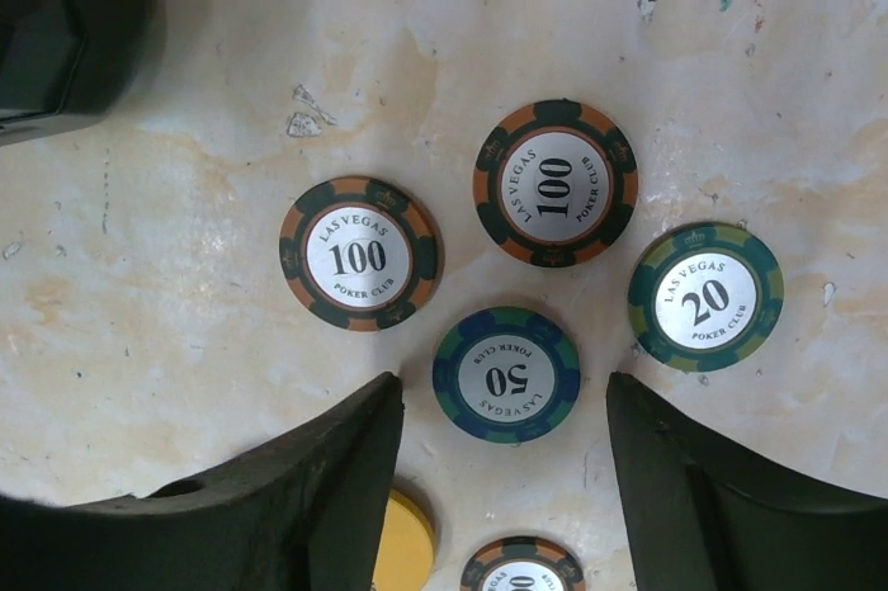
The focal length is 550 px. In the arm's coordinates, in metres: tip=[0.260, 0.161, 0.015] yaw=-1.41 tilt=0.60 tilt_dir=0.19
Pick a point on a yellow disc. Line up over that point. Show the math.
Yellow disc: pixel (407, 552)
Where the gripper would land: (507, 382)
Gap right in the picture: about -0.029 m
Gap up in the picture: about -0.054 m
Picture right, in the arm's axes = (cos(yaw), sin(yaw)) = (cos(-1.41), sin(-1.41)) = (0.160, -0.987)
Picture up, in the arm's axes = (-sin(yaw), cos(yaw)) = (0.987, 0.160)
Move = gap right * picture right + gap up * picture up = -0.029 * (0.160, -0.987) + (-0.054) * (0.987, 0.160) = (-0.058, 0.020) m
New position = tip + move = (0.260, 0.161) + (-0.058, 0.020) = (0.202, 0.181) m
Distance to move = sqrt((-0.058)^2 + 0.020^2) = 0.061 m
Lined up to begin with (within 0.02 m)? 0.061 >= 0.02, so no
